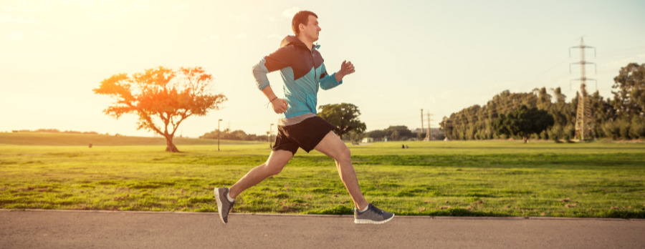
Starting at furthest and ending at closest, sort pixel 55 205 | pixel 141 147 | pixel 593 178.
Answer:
pixel 141 147
pixel 593 178
pixel 55 205

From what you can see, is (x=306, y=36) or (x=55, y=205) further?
(x=55, y=205)

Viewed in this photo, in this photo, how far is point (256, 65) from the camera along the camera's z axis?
3623mm

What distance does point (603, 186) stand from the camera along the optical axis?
11984 millimetres

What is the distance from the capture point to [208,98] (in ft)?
142

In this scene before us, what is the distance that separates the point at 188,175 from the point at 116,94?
32.7 metres

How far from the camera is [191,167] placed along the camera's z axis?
2056 centimetres

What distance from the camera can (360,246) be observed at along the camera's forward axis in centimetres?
395

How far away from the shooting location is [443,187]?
11.4 metres

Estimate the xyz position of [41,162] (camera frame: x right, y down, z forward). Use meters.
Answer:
(-16.73, 2.24, 25.44)

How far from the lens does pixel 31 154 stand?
116ft

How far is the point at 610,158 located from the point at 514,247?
27.4m

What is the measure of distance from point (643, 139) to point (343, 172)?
255 feet

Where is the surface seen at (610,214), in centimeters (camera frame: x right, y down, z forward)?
(401, 125, 595)

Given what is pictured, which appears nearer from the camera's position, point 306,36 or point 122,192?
point 306,36

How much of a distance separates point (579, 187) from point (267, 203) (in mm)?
8958

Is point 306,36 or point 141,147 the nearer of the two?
point 306,36

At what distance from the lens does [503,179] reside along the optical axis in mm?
14133

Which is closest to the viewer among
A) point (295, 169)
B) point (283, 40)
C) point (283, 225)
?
point (283, 40)

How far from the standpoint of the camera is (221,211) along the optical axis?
13.3ft

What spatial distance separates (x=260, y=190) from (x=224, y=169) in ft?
34.3

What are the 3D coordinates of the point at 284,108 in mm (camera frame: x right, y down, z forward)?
(-313, -134, 3545)

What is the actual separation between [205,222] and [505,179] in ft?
39.7
